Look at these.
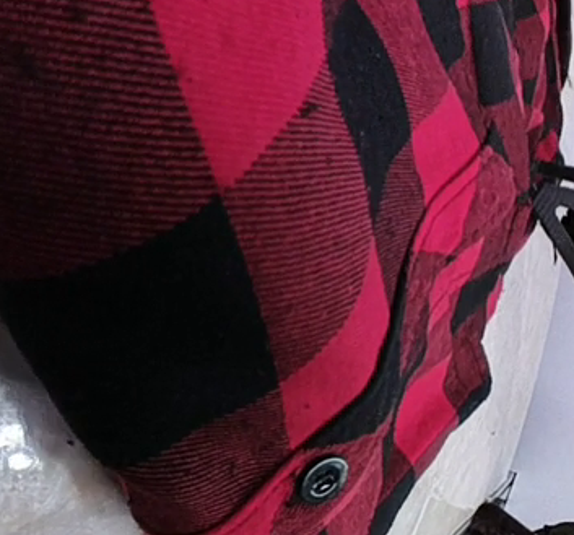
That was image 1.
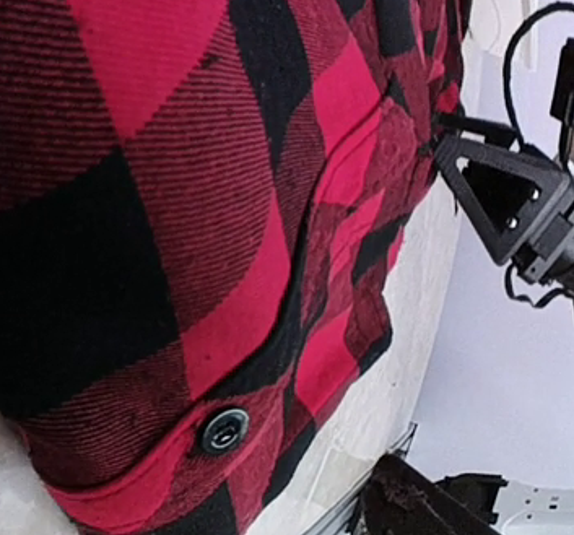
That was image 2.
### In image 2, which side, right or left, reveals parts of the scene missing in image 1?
Right

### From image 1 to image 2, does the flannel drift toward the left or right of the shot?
Left

